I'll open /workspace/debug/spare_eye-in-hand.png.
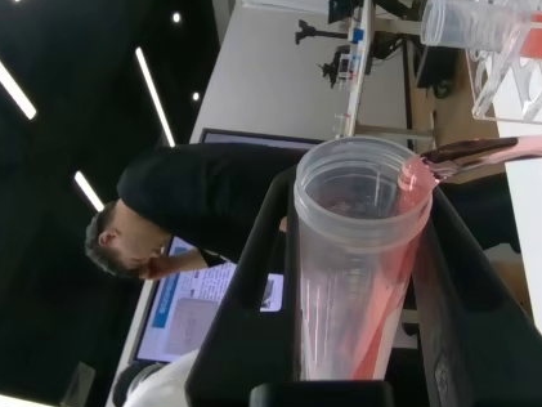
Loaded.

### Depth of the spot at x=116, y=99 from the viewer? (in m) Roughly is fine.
4.5 meters.

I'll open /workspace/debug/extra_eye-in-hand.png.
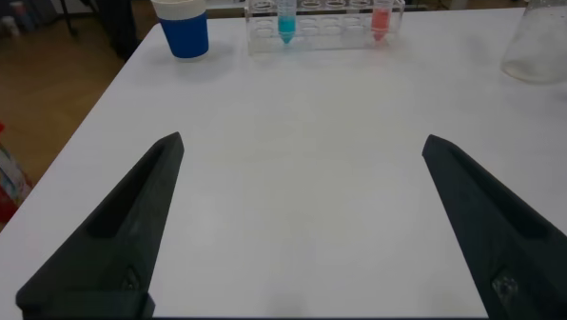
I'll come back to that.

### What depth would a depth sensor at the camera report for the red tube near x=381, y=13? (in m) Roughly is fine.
0.5 meters.

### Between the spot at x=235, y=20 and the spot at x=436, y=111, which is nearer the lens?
The spot at x=436, y=111.

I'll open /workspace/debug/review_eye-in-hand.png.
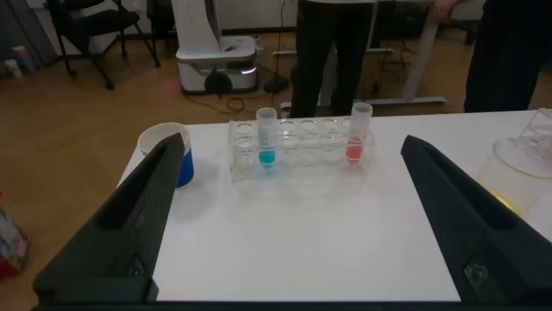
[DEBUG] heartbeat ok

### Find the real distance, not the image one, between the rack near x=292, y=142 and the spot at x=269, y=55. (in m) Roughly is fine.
2.4 meters.

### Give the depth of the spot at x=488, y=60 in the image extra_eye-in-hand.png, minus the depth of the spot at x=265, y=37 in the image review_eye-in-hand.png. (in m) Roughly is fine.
-2.6 meters.

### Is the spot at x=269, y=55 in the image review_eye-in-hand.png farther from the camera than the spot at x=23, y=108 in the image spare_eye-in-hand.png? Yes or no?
No.

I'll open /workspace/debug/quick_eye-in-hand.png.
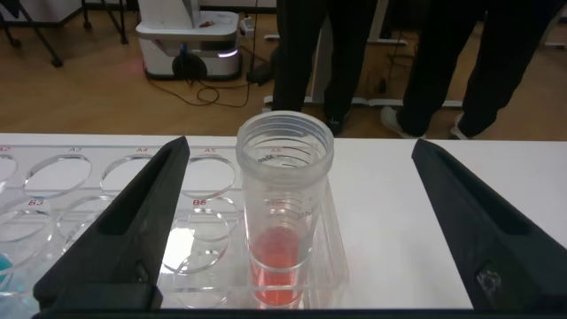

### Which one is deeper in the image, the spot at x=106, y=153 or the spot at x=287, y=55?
The spot at x=287, y=55.

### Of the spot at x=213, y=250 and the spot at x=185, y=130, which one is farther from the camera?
The spot at x=185, y=130.

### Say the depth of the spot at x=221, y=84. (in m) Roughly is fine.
1.8 meters.

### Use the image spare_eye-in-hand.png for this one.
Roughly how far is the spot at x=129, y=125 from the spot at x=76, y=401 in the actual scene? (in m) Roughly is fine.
2.7 meters.

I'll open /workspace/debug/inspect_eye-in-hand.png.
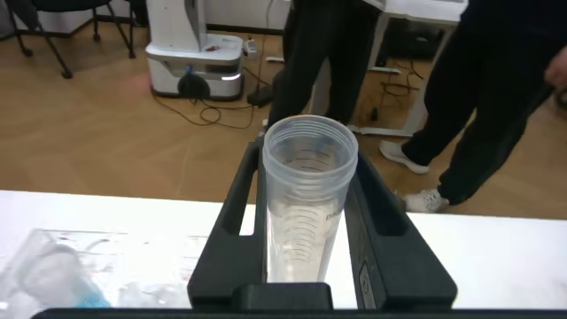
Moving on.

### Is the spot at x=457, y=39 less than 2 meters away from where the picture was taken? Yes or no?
Yes.

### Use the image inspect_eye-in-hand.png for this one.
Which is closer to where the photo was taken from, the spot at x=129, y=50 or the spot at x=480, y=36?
The spot at x=480, y=36.

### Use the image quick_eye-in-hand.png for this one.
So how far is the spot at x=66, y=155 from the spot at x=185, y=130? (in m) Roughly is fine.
1.3 meters.

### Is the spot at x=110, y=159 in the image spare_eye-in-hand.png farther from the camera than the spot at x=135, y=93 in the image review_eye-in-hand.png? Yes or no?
Yes.

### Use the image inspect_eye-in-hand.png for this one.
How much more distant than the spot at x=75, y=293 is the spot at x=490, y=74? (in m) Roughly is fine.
0.7 meters.

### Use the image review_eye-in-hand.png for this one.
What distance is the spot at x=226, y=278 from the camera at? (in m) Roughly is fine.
0.4 meters.

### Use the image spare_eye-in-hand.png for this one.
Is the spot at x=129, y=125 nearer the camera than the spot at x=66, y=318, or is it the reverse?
The spot at x=66, y=318.

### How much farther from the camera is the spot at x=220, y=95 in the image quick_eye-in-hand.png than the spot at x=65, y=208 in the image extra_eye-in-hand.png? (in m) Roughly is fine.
1.4 meters.

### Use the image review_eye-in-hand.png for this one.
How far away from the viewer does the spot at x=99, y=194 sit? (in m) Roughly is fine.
1.4 meters.

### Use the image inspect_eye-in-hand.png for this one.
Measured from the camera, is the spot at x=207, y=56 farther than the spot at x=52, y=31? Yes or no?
No.

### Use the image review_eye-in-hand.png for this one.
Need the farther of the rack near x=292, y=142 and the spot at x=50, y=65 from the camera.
The spot at x=50, y=65.

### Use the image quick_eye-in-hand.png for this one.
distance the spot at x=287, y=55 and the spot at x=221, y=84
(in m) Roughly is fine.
0.8 meters.

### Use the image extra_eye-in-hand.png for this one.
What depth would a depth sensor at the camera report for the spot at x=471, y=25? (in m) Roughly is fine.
0.6 meters.

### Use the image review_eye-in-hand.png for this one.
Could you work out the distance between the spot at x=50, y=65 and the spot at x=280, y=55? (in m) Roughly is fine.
2.2 meters.

